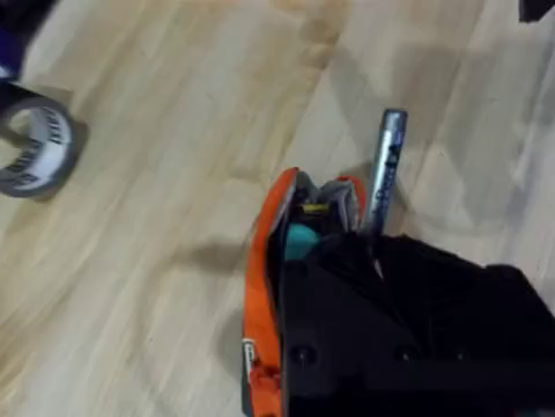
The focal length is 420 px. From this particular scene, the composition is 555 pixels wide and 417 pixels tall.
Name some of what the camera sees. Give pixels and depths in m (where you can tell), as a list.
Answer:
- dark roll (17, 138): 0.423 m
- open bag (263, 272)
- pen (382, 162)

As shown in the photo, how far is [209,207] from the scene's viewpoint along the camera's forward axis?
0.426m

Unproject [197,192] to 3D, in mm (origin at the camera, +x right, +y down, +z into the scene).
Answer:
(-82, -16, 430)

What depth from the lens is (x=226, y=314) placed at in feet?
1.315

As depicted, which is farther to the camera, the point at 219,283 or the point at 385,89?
the point at 385,89

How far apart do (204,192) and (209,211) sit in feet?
0.067

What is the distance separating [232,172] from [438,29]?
0.283 meters

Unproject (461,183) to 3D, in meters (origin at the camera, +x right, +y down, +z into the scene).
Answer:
(0.189, -0.025, 0.435)

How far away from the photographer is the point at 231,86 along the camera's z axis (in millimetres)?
459

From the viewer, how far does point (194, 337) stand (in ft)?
1.298

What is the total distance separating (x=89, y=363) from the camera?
38.9cm

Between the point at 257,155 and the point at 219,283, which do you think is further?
the point at 257,155

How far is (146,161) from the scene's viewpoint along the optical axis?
17.22 inches

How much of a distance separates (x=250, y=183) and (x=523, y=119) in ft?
0.978

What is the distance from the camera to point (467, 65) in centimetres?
46.6

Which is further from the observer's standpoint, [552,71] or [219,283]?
[552,71]

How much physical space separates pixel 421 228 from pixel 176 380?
0.277 metres

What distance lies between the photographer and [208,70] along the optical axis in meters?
0.463
